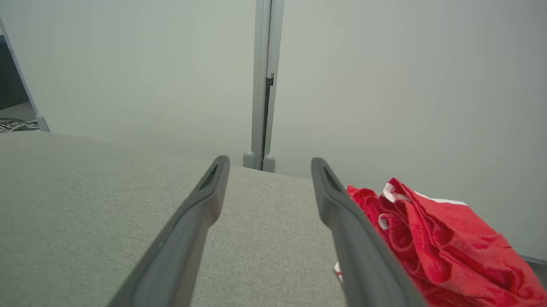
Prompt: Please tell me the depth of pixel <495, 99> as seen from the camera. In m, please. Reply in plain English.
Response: Along the camera's viewing axis, pixel <495, 99> is 0.489 metres out.

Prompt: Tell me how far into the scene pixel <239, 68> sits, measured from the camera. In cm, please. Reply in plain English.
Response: The estimated depth of pixel <239, 68> from the camera is 59.8 centimetres.

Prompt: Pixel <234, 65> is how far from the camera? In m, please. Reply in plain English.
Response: The distance from the camera to pixel <234, 65> is 0.598 metres.

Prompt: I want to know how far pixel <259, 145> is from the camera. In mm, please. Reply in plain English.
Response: Seen from the camera, pixel <259, 145> lies at a depth of 701 millimetres.

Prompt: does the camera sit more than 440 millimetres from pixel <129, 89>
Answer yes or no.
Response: yes

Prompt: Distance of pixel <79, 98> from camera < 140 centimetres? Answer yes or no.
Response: yes

